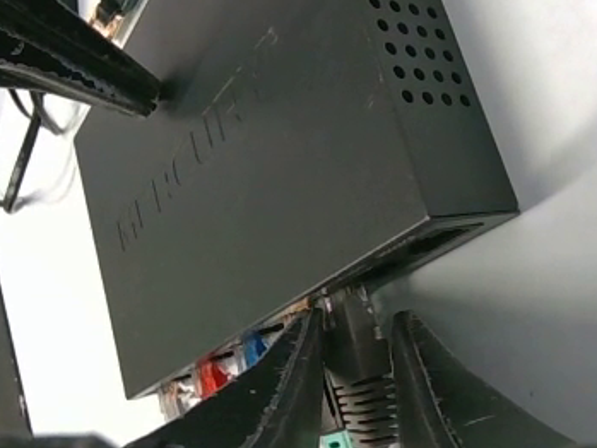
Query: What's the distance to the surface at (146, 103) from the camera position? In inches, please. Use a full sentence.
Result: The range from the camera to the surface at (146, 103) is 7.5 in.
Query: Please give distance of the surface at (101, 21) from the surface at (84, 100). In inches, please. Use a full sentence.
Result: The 3D distance between the surface at (101, 21) and the surface at (84, 100) comes to 3.9 in.
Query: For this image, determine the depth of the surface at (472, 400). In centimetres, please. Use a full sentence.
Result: The surface at (472, 400) is at a depth of 9.0 cm.
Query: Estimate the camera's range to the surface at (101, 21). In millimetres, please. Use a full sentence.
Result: The surface at (101, 21) has a depth from the camera of 266 mm.
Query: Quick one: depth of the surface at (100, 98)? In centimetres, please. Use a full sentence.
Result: The estimated depth of the surface at (100, 98) from the camera is 18.1 cm.
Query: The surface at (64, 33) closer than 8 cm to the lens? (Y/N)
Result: N
